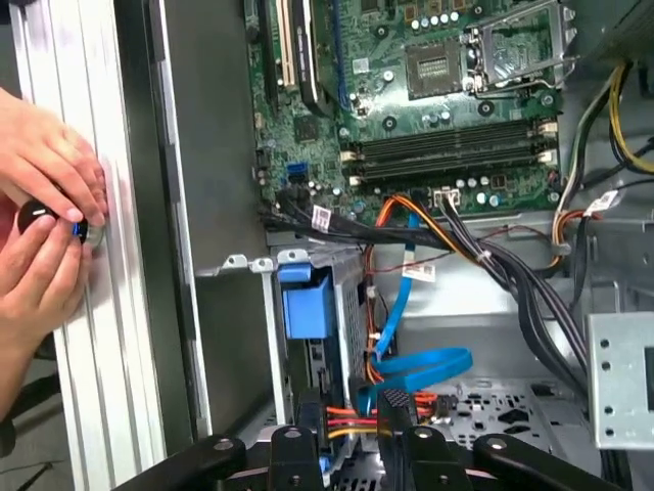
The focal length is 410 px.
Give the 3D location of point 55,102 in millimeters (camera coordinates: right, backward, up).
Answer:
(-301, -450, 165)

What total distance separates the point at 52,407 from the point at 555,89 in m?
1.753

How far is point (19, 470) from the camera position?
1508 millimetres

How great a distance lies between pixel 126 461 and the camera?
45.9 centimetres

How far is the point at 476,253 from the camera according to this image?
0.270 meters

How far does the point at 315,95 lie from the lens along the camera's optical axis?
0.928 feet

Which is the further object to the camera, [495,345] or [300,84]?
[495,345]

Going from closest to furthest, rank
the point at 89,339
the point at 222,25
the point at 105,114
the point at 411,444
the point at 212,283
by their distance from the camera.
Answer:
the point at 411,444, the point at 212,283, the point at 222,25, the point at 105,114, the point at 89,339

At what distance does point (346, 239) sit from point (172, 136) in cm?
13.4

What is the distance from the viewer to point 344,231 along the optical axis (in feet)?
0.930

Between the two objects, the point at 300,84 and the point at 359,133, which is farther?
the point at 359,133

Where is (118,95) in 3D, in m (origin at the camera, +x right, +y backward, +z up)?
(-0.220, -0.428, 0.164)

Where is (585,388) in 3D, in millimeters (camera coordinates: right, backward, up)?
(136, -209, -72)

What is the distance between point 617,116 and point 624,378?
0.613 ft

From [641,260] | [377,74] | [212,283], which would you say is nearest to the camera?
[641,260]

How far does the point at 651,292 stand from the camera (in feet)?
0.620

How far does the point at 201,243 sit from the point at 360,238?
0.359 ft

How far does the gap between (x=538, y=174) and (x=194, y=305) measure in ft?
0.872

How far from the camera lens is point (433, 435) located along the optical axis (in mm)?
113

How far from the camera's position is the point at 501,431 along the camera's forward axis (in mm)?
279

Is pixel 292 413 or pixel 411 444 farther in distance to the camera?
pixel 292 413

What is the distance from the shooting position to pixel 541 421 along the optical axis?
282 millimetres

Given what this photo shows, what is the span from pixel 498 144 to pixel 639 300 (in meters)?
0.154
